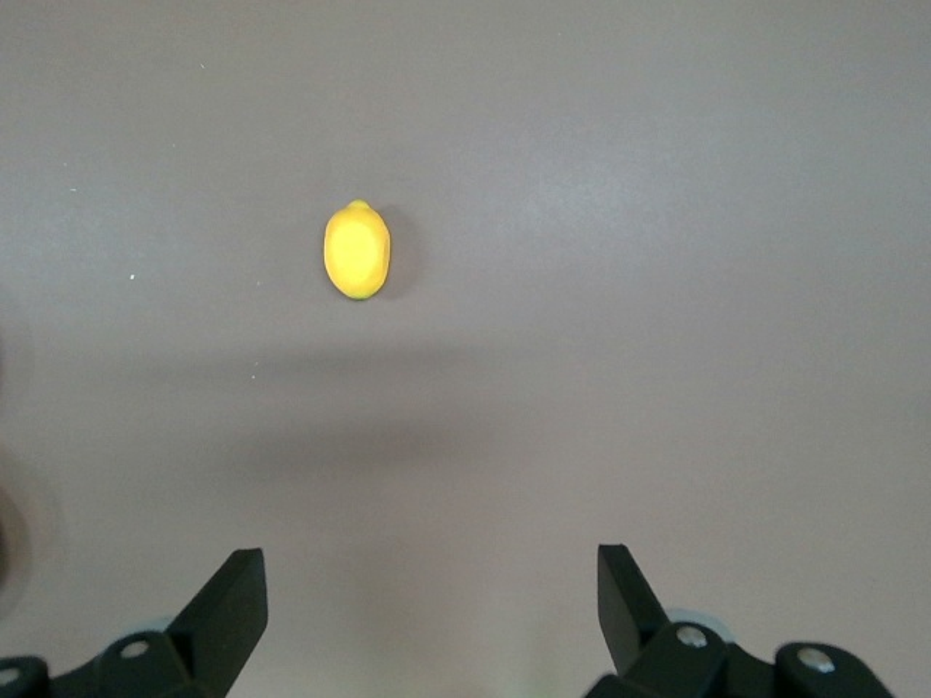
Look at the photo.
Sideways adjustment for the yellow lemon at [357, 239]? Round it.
9 centimetres left
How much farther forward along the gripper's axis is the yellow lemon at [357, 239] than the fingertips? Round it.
37 centimetres
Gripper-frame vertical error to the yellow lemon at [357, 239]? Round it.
12 centimetres up
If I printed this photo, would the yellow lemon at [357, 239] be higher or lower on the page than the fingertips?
higher
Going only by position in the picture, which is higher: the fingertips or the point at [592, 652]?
the fingertips
